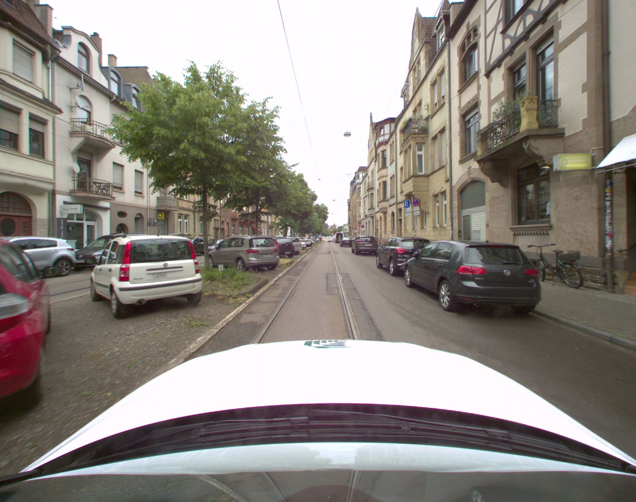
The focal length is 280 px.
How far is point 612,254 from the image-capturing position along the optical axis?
6467 mm

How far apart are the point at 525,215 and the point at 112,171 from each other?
975 inches

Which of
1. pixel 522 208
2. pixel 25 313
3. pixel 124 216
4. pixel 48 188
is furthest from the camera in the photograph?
pixel 124 216

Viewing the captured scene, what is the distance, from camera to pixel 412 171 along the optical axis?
18.2m

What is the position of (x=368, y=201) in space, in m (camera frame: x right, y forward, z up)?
(7.65, 41.54, 7.37)

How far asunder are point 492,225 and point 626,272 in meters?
4.77

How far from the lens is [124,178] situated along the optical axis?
20.8 m

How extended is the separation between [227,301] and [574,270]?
8.59 metres

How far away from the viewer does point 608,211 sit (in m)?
6.45

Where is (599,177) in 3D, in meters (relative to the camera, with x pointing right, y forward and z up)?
(6.83, 6.52, 1.76)

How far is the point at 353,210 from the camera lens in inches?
2755

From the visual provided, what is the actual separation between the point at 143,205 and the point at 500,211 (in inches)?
983

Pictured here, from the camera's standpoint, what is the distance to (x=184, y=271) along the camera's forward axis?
5.78 metres

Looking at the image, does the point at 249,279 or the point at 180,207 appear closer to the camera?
the point at 249,279

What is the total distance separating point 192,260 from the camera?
5.95m

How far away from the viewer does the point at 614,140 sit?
20.6 feet

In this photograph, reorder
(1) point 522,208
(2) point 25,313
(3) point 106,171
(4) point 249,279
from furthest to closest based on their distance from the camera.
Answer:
(3) point 106,171
(1) point 522,208
(4) point 249,279
(2) point 25,313

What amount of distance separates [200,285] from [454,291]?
5.21 meters

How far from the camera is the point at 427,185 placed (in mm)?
18171

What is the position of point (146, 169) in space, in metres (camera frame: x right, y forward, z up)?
(-6.60, 10.62, 3.09)

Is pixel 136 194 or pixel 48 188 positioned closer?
pixel 48 188

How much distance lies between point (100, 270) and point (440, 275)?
732 centimetres

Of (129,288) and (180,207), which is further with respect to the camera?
(180,207)
